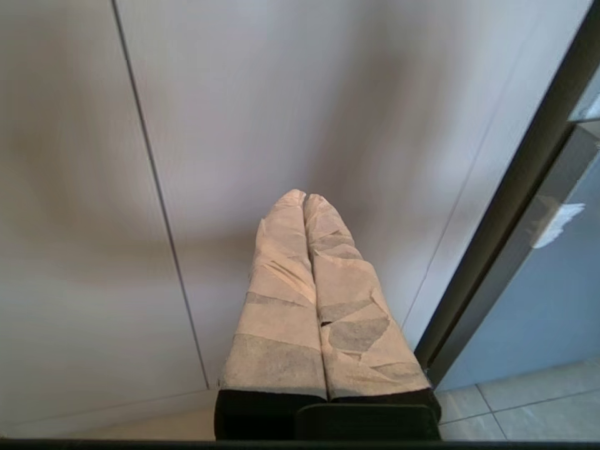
If I'm looking through this camera, how far away is the cabinet door at x=23, y=187? Reply in plain English. Answer: It's about 418 mm away.
If I'm looking through this camera, how far away is pixel x=36, y=32? Reply in plain English. Answer: It's about 326 mm away.
If I'm looking through this camera, how far away is pixel x=64, y=372? Reply in plain English. Answer: It's about 684 mm away.
